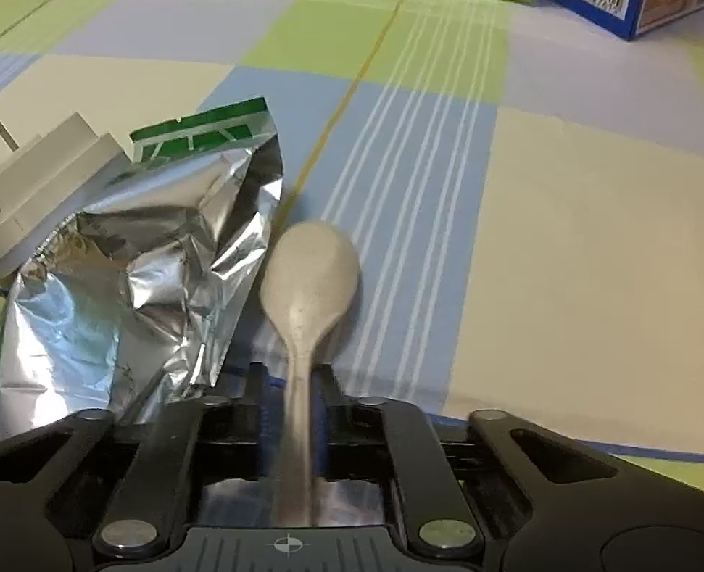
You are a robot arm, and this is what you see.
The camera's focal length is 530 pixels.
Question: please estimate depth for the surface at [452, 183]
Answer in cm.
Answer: Its depth is about 22.9 cm.

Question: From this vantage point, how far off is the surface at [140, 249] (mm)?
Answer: Close to 159 mm.

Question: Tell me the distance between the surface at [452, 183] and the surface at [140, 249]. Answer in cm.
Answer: Somewhere around 13.3 cm.

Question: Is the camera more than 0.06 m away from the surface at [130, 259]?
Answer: Yes

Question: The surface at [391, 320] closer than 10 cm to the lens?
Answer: No

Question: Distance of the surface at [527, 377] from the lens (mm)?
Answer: About 175 mm.

